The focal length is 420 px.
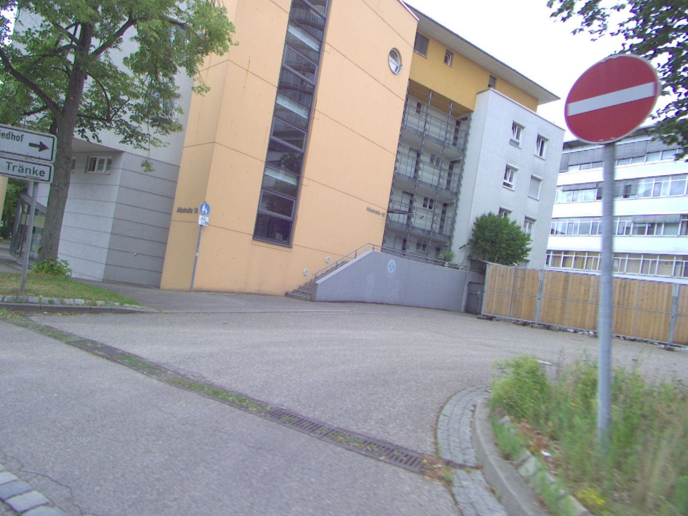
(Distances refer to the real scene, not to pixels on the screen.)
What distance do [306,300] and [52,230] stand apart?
29.1 feet

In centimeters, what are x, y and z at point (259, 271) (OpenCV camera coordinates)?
(-323, 52, 1608)

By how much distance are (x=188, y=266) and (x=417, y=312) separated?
8.85 metres

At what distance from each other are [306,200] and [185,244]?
5264 mm

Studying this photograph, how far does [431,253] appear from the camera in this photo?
26082 mm

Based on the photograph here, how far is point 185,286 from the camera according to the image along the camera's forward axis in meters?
14.2

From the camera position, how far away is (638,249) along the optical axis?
41.4m

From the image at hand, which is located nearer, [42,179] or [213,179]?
[42,179]

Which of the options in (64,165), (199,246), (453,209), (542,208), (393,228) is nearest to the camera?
(64,165)

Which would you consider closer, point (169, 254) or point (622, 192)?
point (622, 192)

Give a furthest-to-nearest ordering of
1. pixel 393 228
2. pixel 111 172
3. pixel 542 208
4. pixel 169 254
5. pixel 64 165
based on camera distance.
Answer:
pixel 542 208 → pixel 393 228 → pixel 111 172 → pixel 169 254 → pixel 64 165

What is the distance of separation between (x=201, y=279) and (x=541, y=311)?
1258cm

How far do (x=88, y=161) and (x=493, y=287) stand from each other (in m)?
17.4

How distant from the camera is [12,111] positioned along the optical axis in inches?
422

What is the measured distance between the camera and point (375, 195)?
20.9 meters

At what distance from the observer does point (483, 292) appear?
67.2ft

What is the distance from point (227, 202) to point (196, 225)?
1338mm

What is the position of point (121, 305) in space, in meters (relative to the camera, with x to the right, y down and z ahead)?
(-4.47, 0.92, 8.28)

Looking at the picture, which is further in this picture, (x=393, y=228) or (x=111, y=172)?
(x=393, y=228)

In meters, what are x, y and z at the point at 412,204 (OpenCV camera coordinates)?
(4.34, -3.30, 27.40)

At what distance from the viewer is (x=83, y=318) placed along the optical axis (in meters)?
7.24

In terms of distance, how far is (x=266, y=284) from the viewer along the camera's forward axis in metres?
16.4

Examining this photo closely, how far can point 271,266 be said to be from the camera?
16.5 metres
